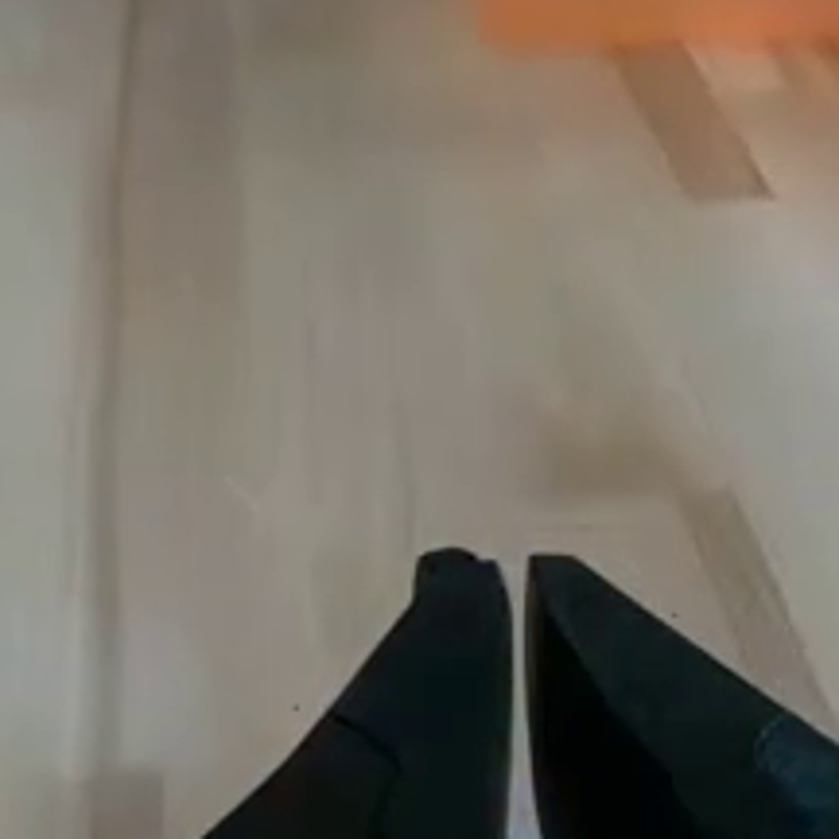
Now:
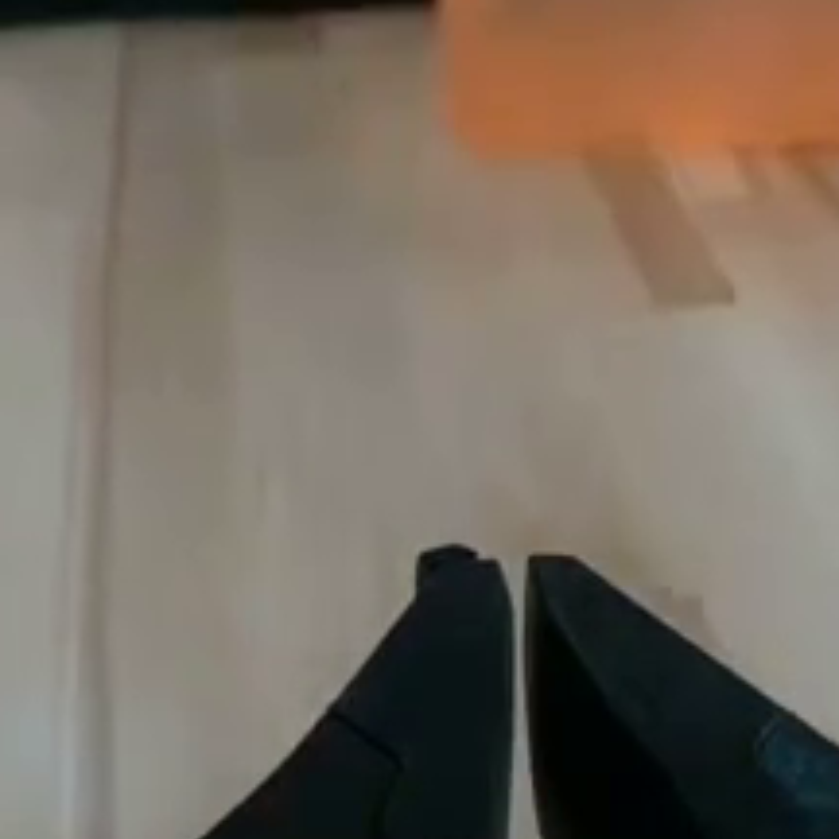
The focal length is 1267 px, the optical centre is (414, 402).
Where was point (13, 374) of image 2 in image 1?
[18, 265]
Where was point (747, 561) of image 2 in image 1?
[786, 455]
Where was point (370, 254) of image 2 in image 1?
[390, 147]
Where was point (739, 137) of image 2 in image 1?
[776, 31]
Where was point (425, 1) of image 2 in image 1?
out of view
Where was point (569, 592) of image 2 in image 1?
on the gripper
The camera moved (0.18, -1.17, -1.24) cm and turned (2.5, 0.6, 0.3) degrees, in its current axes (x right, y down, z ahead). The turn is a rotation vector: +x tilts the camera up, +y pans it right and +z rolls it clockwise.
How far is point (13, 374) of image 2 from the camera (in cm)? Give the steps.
Same point in image 1: (18, 265)
Lens distortion: small
Corrected for the turn = (18, 265) rotated by (-2.5, -0.6, -0.3) degrees = (4, 322)
Parallax in y = 322 − 374 = -52 px
Pixels from centre = 322 − 402 = -80 px
Depth = (focal length × move down − pixels from centre × move ahead) ÷ parallax = (1267 × (-1.17) − (-80) × (-1.24)) ÷ (-52) = (-1482.39 − 99.2) ÷ (-52) = -1581.59 ÷ (-52) = 30.4 cm
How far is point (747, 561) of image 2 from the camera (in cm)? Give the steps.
Same point in image 1: (786, 455)
Lens distortion: small
Corrected for the turn = (786, 455) rotated by (-2.5, -0.6, -0.3) degrees = (773, 508)
Parallax in y = 508 − 561 = -53 px
Pixels from centre = 508 − 402 = 106 px
Depth = (focal length × move down − pixels from centre × move ahead) ÷ parallax = (1267 × (-1.17) − 106 × (-1.24)) ÷ (-53) = (-1482.39 − (-131.44)) ÷ (-53) = -1350.95 ÷ (-53) = 25.5 cm
